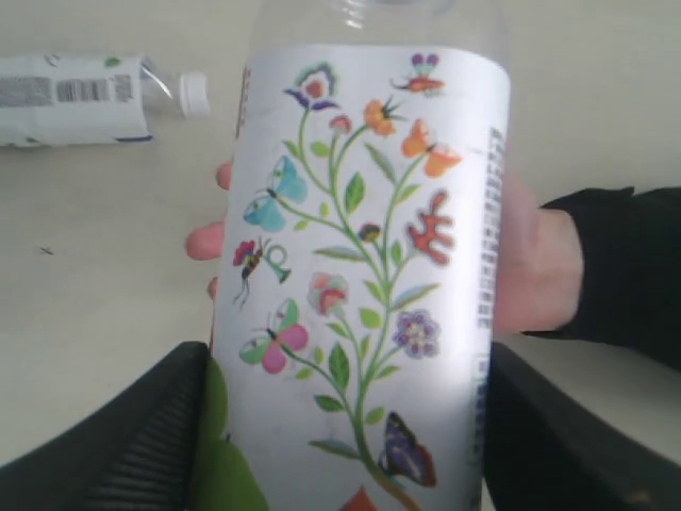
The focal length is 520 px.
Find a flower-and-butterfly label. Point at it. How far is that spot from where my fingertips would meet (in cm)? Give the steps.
Where the fingertips would meet: at (336, 374), depth ≈ 12.0 cm
Flower-and-butterfly label: at (362, 267), depth ≈ 9.0 cm
Ahead = object depth - fingertip depth = 9.0 - 12.0 = -3.0 cm
Right of the fingertips ≈ 0.5 cm
Down from the fingertips ≈ -2.6 cm
Straight-line distance = sqrt(ahead^2 + right^2 + down^2) = sqrt((-3.0)^2 + 0.5^2 + (-2.6)^2) = 4.0 cm
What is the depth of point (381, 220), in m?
0.09
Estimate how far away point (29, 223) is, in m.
0.37
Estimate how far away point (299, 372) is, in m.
0.09
